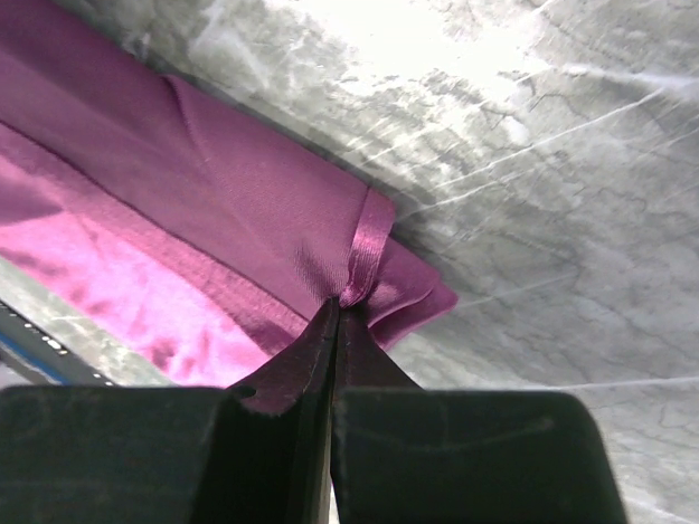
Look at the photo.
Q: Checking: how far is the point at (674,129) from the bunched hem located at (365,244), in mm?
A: I'd say 73 millimeters.
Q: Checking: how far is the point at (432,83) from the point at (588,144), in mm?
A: I'd say 37 millimeters.
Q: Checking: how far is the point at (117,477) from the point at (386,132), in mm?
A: I'd say 98 millimeters.
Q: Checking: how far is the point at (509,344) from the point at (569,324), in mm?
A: I'd say 21 millimeters.
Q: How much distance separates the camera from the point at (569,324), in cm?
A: 12.4 centimeters.
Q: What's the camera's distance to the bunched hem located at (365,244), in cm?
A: Roughly 12.1 centimeters.
